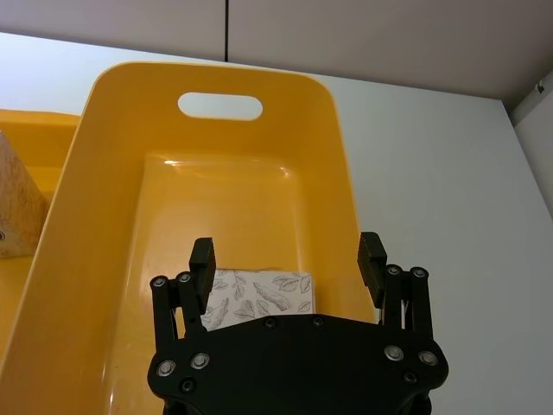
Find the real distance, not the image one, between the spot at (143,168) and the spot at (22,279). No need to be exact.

About 15 cm.

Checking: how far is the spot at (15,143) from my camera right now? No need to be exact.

Looks like 31 cm.

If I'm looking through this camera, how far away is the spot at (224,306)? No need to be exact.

Close to 26 cm.

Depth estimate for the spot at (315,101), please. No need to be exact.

Depth: 32 cm.

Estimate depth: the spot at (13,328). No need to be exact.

Roughly 17 cm from the viewpoint.

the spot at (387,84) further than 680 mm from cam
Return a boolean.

false

